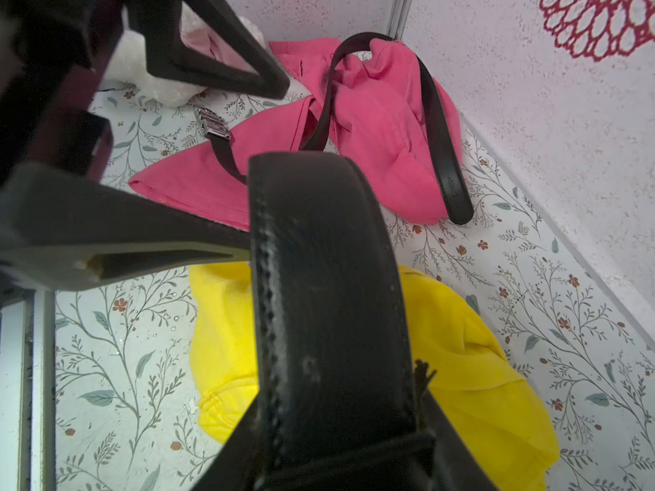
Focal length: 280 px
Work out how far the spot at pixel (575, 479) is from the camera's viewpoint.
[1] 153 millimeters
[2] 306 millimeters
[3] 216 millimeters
2
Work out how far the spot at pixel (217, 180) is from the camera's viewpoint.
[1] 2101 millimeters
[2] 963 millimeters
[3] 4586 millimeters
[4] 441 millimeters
4
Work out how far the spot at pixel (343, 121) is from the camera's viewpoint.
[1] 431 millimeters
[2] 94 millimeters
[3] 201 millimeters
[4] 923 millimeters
1
